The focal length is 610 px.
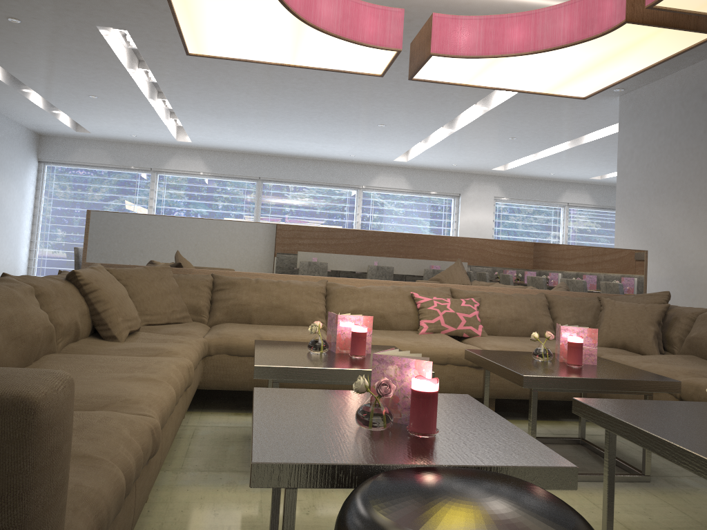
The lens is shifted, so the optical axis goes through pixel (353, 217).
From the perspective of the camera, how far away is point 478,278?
13.5 feet

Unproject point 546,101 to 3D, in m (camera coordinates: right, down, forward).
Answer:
(1.91, -1.15, 6.05)

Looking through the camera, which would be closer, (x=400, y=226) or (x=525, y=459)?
(x=525, y=459)

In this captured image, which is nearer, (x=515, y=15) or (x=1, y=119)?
(x=515, y=15)

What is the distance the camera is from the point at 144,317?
311cm

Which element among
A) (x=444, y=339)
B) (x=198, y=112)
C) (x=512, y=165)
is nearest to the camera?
(x=444, y=339)

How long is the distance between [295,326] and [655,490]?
1.97 meters

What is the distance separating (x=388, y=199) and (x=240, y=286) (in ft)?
24.3

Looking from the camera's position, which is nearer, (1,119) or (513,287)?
(513,287)

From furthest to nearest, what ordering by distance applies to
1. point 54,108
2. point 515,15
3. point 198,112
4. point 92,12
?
1. point 54,108
2. point 198,112
3. point 92,12
4. point 515,15

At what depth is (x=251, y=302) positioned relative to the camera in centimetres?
351

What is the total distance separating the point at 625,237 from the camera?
18.0ft

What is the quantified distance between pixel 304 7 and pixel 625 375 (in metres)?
2.12

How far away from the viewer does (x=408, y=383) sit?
4.88ft

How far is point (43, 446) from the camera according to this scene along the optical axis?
73 centimetres

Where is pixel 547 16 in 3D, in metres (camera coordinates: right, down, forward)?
(0.96, -0.99, 3.03)

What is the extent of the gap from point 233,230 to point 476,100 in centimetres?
331

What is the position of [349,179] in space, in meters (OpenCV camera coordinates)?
(-0.08, -0.65, 10.58)

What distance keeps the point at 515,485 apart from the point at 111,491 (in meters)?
0.71

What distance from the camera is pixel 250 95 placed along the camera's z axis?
6.56 m

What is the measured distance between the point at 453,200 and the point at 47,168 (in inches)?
272

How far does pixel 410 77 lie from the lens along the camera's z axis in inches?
141

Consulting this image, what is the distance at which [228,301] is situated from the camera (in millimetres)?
3518
